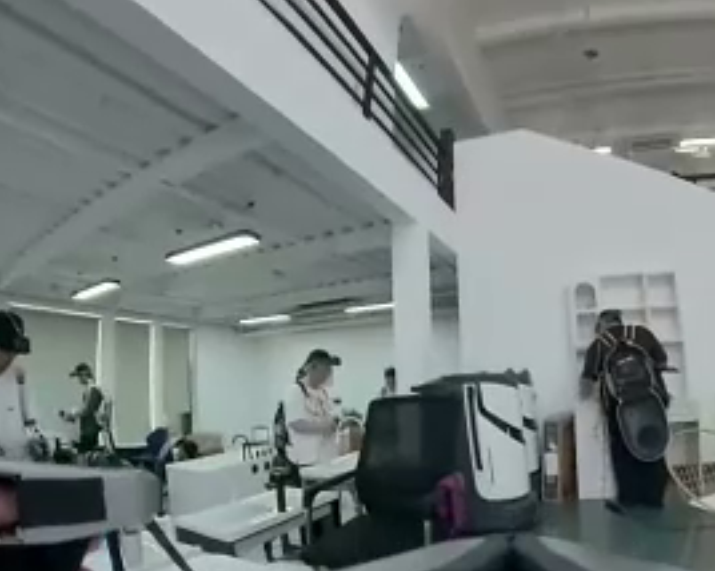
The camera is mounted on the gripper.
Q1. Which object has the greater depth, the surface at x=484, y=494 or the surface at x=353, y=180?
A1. surface at x=353, y=180

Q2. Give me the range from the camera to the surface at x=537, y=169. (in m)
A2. 3.93

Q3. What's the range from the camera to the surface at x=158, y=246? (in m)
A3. 4.84

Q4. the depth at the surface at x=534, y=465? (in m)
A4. 2.69

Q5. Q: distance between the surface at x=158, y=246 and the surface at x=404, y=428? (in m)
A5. 4.08

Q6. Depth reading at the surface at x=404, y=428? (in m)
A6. 1.82

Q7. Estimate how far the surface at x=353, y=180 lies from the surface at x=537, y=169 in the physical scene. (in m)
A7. 2.21

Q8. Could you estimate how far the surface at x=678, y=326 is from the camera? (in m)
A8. 2.77

